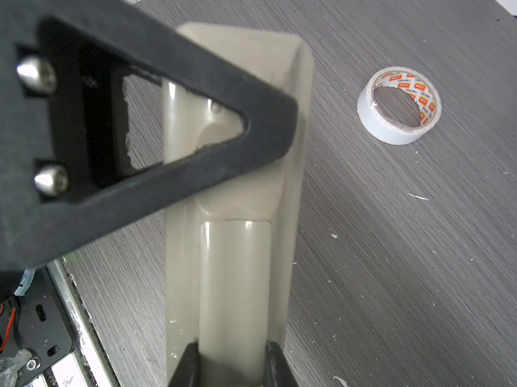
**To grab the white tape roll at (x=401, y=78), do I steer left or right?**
right

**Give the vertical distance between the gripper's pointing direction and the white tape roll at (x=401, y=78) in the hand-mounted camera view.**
up: 7.2 cm

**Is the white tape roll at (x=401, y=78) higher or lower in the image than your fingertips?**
higher

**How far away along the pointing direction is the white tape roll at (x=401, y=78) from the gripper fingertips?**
roughly 31.2 cm

